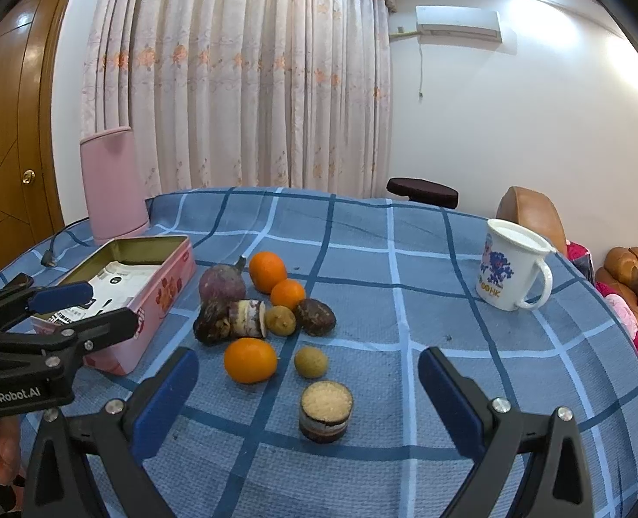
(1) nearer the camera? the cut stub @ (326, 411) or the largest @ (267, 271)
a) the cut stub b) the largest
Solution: a
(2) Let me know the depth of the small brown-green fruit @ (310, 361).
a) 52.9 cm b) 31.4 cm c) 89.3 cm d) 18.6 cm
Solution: d
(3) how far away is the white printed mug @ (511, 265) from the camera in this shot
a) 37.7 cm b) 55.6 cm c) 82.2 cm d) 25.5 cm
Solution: d
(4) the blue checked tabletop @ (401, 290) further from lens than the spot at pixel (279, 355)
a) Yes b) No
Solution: a
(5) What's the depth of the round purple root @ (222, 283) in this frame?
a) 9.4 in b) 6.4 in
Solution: a
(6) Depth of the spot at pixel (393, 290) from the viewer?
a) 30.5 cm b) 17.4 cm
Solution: a
